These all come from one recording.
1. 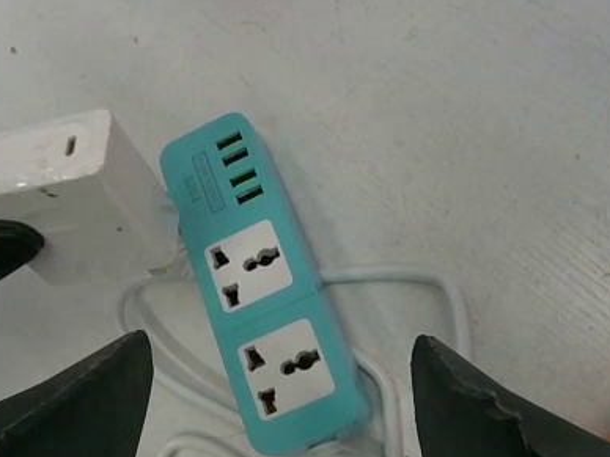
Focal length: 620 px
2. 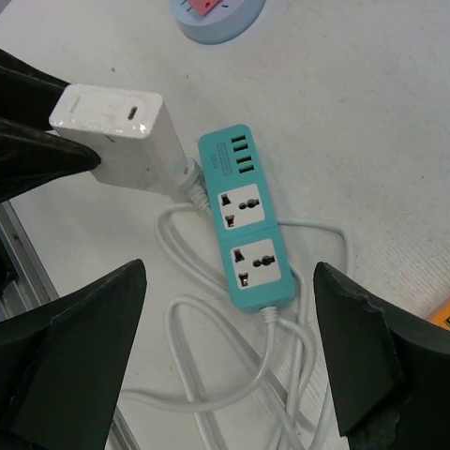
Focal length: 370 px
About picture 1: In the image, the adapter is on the left.
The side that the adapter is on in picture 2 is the left.
